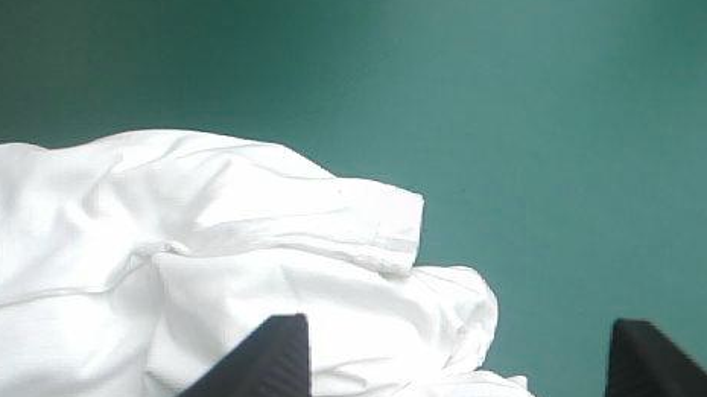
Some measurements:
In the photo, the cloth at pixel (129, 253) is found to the left of the gripper.
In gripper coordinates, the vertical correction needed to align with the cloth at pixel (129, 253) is 4.7 inches down.
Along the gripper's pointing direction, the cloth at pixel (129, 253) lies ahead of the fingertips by 11.0 inches.
